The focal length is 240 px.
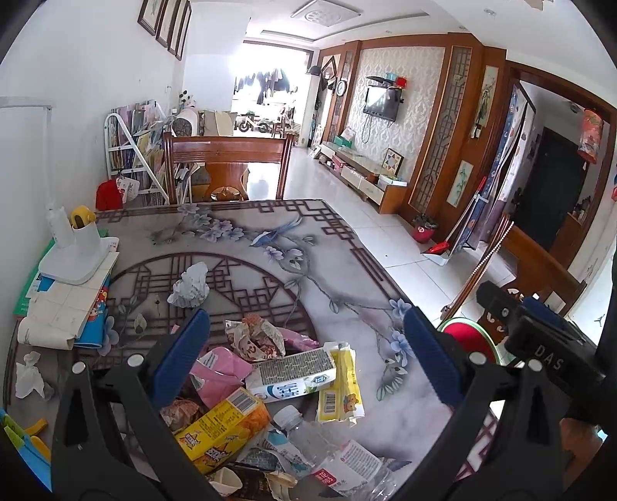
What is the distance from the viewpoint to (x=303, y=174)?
3388mm

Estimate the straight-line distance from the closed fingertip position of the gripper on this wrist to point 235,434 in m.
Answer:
0.198

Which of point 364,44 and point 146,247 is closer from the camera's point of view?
point 146,247

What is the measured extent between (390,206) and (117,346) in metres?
2.838

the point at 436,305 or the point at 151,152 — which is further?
the point at 436,305

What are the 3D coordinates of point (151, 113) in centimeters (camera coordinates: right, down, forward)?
(-107.4, -88.5, 120.5)

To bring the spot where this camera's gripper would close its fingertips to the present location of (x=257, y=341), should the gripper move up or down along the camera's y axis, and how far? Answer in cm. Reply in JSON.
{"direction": "down", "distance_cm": 8.6}

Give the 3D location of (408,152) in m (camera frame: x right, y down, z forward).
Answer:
(1.264, -1.116, 2.629)

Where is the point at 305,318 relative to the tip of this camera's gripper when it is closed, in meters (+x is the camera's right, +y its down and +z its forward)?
(-0.003, 0.100, 0.272)

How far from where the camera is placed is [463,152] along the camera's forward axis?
75.03 inches

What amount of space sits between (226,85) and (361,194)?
2.615m

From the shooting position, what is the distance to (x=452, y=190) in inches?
83.18

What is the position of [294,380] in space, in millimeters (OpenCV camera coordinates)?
(-15, 163, 244)

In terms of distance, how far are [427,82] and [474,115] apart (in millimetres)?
816

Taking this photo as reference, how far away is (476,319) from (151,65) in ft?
10.409

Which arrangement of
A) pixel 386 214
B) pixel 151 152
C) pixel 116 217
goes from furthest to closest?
pixel 386 214 > pixel 151 152 > pixel 116 217

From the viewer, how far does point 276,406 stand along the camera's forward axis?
0.856ft

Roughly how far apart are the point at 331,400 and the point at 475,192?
2130mm

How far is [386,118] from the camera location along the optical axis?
2.802 metres

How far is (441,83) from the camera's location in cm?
186.2

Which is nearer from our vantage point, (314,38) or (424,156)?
(424,156)

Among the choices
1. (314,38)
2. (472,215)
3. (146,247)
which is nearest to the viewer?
(146,247)

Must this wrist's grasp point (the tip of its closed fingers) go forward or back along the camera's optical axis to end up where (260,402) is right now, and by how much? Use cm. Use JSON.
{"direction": "forward", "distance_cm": 8.2}

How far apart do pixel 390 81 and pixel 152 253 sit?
10.908ft

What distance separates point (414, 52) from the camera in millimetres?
2105

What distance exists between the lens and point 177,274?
423 millimetres

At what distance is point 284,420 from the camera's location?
0.748 feet
